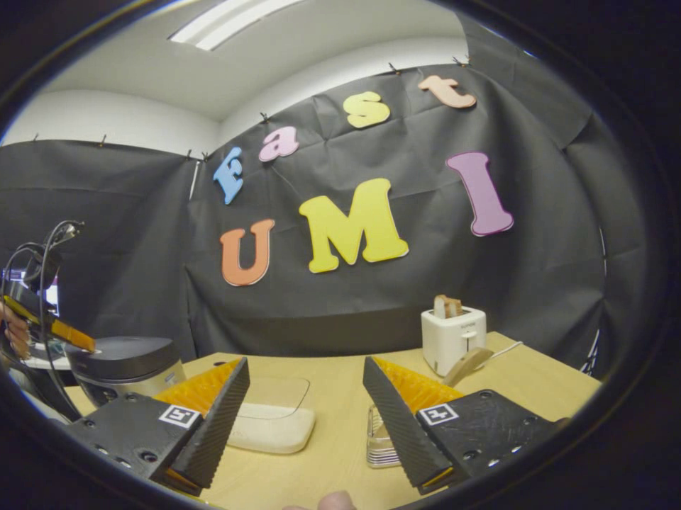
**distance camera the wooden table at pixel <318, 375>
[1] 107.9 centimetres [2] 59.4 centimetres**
2

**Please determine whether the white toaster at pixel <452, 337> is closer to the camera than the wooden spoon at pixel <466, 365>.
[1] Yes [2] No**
2

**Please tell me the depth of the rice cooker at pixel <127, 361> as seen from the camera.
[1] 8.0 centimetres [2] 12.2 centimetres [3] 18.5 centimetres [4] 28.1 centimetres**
3

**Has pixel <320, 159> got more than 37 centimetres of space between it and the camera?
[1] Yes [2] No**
1

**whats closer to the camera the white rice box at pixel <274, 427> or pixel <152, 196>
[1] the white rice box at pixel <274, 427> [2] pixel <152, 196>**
1

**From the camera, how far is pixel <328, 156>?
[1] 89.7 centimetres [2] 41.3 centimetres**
1

